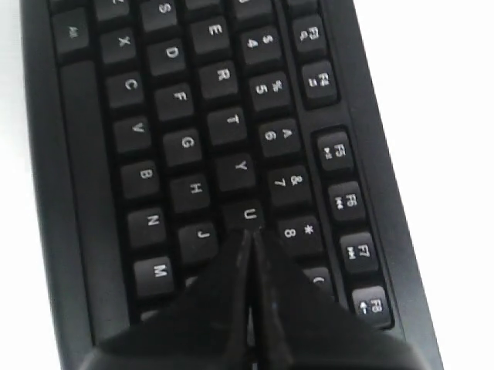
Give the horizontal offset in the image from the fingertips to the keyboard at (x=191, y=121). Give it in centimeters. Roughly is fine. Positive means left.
2
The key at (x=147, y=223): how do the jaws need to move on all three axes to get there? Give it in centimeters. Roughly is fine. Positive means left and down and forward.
(4, 0, 3)
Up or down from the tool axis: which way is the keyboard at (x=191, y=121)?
up
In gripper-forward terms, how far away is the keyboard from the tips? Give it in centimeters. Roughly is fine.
5
